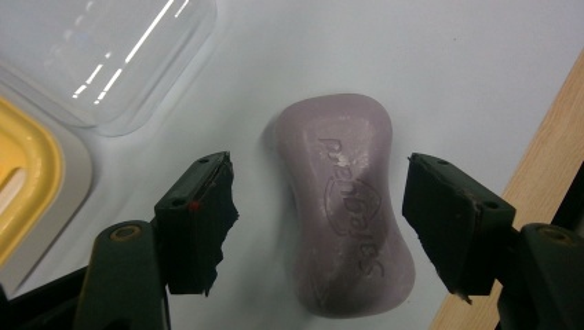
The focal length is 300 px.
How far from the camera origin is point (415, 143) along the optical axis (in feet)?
0.49

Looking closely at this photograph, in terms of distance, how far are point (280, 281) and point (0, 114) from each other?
13.2 cm

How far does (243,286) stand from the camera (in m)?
0.14

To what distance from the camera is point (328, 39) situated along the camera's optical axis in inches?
6.04

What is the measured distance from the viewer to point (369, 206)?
115 mm

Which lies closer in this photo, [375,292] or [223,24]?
[375,292]

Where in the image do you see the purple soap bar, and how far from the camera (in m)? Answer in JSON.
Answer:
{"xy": [345, 206], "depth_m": 0.114}

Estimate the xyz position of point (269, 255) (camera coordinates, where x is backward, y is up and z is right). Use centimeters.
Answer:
(-14.4, -4.3, -1.1)

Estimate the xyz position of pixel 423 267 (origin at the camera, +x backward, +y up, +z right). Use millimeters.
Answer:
(-144, -49, 63)

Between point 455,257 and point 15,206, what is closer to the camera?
point 455,257

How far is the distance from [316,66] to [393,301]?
0.371ft

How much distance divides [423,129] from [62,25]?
0.19 meters

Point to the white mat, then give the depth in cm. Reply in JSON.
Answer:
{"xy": [446, 70], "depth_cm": 15.2}

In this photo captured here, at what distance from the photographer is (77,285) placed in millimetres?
62

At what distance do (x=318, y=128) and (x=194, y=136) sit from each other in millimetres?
67

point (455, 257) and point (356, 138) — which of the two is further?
point (356, 138)

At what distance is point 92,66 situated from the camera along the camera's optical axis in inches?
5.95

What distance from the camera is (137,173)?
147 millimetres

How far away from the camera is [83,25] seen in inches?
6.02
